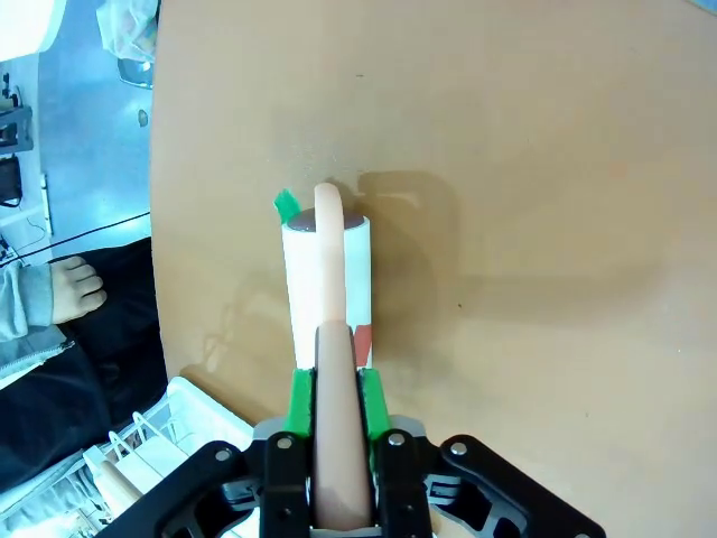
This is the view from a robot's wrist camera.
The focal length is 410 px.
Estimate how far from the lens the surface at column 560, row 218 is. 17.4 centimetres
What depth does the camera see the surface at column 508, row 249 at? 19.3 centimetres
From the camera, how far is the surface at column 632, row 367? 17.7 centimetres
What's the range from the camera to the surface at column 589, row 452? 20.5 centimetres
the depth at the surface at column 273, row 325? 29.5 centimetres
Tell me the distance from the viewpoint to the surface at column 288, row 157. 24.1 centimetres
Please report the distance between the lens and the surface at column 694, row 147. 12.9 centimetres
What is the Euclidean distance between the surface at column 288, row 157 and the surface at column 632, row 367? 23.3 centimetres
